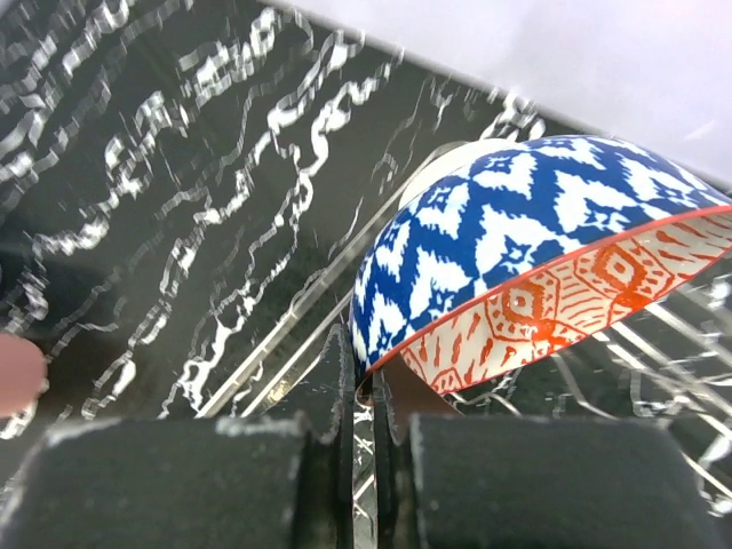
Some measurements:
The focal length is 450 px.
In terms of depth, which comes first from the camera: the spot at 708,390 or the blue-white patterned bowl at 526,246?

blue-white patterned bowl at 526,246

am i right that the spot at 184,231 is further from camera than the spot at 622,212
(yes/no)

yes

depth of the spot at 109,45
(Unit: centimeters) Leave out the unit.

41.8

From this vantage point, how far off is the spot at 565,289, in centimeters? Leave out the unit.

17.7

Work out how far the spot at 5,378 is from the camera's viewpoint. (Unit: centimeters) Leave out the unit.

31.0

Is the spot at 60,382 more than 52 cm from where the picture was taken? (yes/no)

no

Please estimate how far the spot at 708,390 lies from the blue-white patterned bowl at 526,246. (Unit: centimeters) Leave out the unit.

28.8

